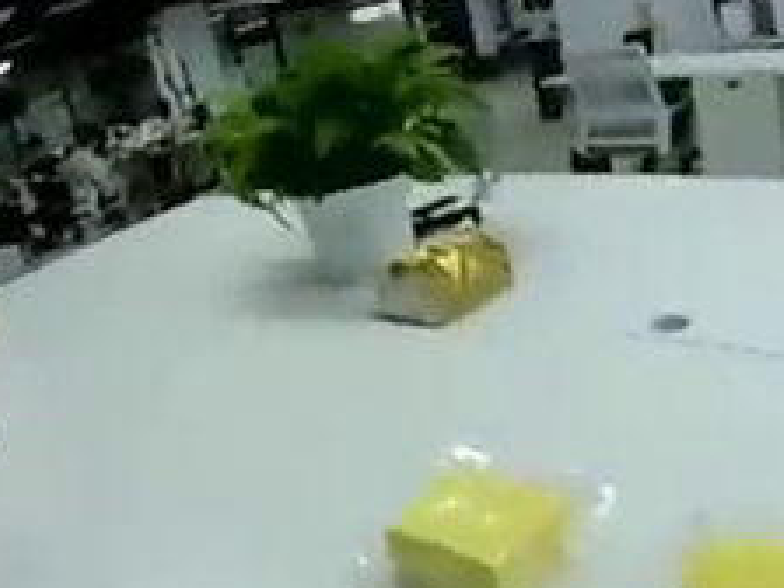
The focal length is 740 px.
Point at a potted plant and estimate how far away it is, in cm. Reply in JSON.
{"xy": [358, 124], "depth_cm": 87.3}
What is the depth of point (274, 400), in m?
0.72
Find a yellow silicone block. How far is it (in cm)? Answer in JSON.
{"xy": [474, 544], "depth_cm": 39.1}
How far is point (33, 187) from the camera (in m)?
5.11
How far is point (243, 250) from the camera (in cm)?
136.7
